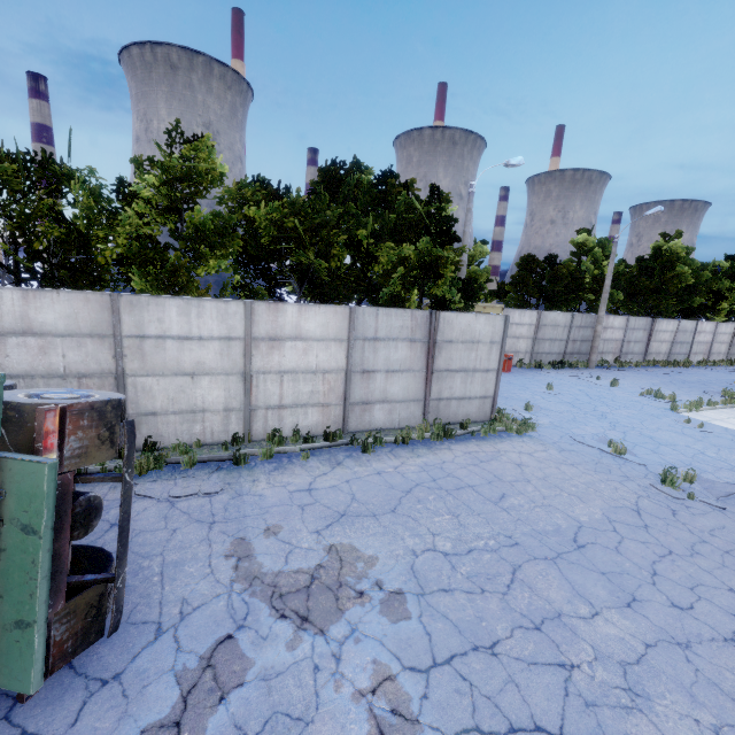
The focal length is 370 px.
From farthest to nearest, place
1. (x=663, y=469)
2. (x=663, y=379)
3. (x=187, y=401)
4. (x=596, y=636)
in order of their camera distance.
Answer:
(x=663, y=379) > (x=663, y=469) > (x=187, y=401) > (x=596, y=636)

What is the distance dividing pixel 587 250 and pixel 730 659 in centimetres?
3031

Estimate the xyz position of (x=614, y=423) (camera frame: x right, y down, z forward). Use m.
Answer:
(9.36, 2.11, 13.90)

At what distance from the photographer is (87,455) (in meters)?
3.86

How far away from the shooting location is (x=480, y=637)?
4684mm

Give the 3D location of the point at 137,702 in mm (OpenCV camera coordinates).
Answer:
(-2318, 3370, 3699)

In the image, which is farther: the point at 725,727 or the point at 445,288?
the point at 445,288

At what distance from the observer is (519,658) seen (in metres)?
4.45

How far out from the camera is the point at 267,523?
6605 millimetres

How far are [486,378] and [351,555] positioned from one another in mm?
8280

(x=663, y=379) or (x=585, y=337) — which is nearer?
(x=663, y=379)

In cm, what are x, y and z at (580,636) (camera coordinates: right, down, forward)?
(279, 352, 481)

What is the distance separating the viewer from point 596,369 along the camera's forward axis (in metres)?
25.7

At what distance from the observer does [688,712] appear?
13.1 feet

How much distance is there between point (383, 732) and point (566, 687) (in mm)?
2176

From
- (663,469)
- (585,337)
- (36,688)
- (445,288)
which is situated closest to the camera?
(36,688)

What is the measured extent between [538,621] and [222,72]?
305 feet

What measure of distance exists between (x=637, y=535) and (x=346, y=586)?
5767 millimetres

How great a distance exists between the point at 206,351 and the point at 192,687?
6606mm

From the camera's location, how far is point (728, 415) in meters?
16.3

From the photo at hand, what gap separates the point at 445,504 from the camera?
761 cm

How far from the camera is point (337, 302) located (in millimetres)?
13891

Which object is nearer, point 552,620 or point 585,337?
point 552,620
